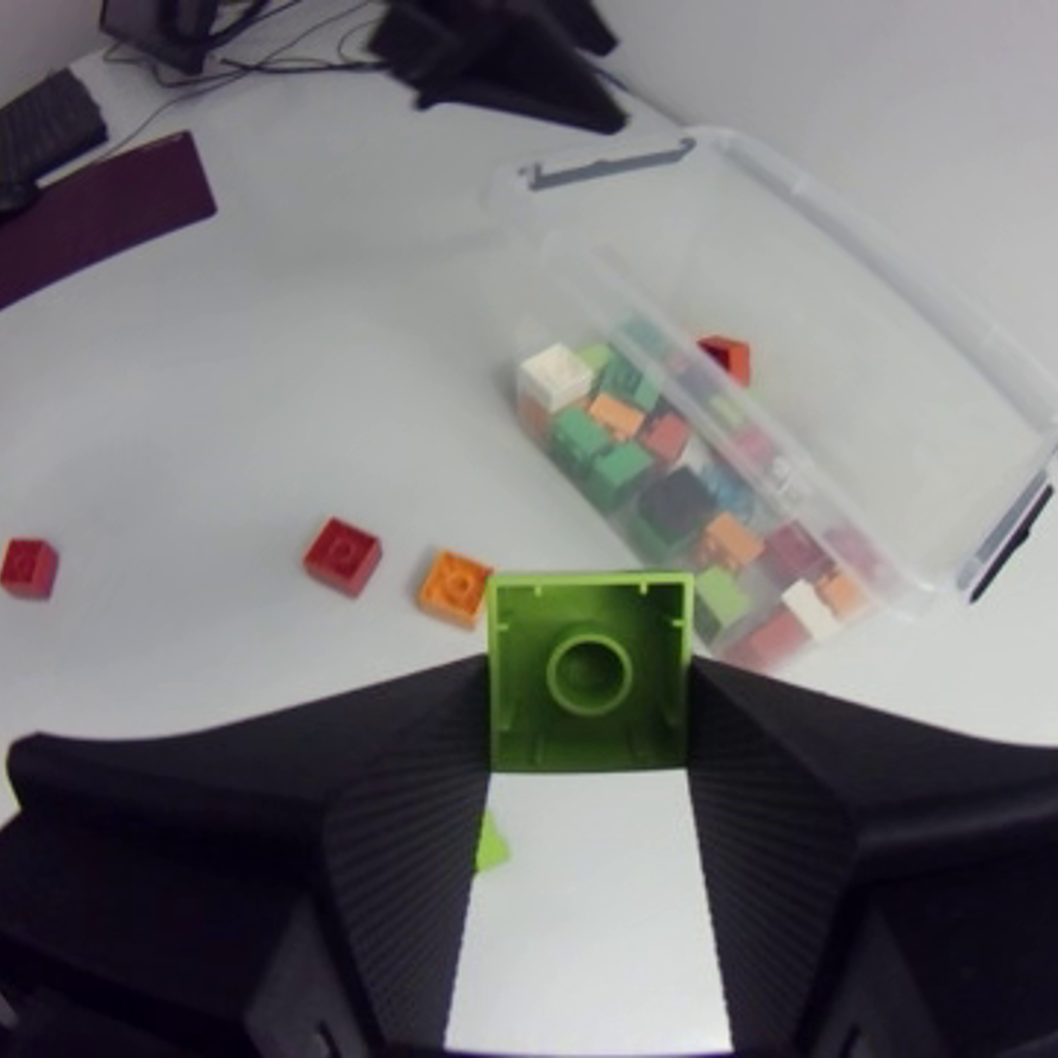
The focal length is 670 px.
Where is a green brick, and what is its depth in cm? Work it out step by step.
Location: (589, 630)
Edges: (590, 574), (590, 771)
Apparent span = 771 - 574 = 197 px
Actual span ~ 3.1 cm
Distance from the camera = focal length * actual span / apparent span = 670 * 3.1 / 197 = 10.5 cm
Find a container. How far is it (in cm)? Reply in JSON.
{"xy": [856, 524], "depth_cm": 20.6}
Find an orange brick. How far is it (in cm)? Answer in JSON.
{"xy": [459, 574], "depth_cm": 34.4}
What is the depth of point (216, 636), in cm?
31.5
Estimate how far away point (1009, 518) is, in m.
0.23
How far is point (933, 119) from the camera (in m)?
0.50
